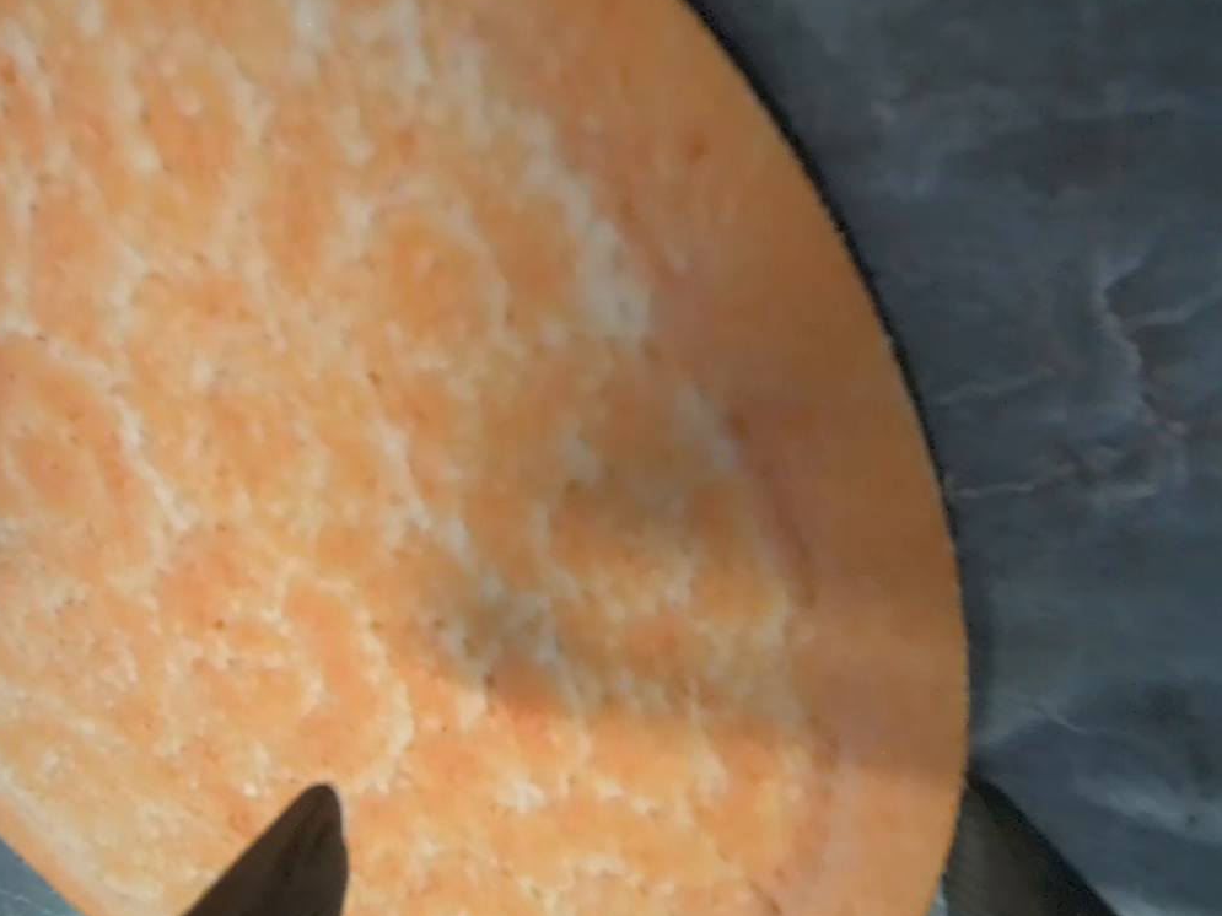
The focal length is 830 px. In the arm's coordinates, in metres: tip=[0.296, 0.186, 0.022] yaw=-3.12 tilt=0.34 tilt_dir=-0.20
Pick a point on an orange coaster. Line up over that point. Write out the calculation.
Orange coaster: at (303, 367)
Spot straight below the gripper: (661, 789)
Offset right in the image ≈ -0.044 m
Offset up in the image ≈ 0.047 m
Image right, in the arm's axes = (cos(yaw), sin(yaw)) = (cos(-3.12), sin(-3.12)) = (-1.000, -0.022)
Image up, in the arm's axes = (-sin(yaw), cos(yaw)) = (0.022, -1.000)
Move = offset right × image right + offset up × image up = -0.044 × (-1.000, -0.022) + 0.047 × (0.022, -1.000) = (0.045, -0.046) m
Goal = tip + move = (0.296, 0.186) + (0.045, -0.046) = (0.341, 0.140) m
Distance to move = √(0.045² + (-0.046)²) = 0.064 m
Already lined up (within 0.02 m)? 0.064 ≥ 0.02, so no
